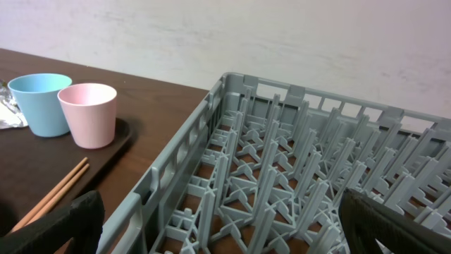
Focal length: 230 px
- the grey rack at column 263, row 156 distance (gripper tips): 281 mm
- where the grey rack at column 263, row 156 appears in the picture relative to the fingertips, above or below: above
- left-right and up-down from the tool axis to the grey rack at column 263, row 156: 63 mm to the right, then 126 mm down
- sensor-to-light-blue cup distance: 311 mm
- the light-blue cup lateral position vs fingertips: 256 mm to the left
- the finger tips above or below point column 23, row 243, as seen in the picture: above
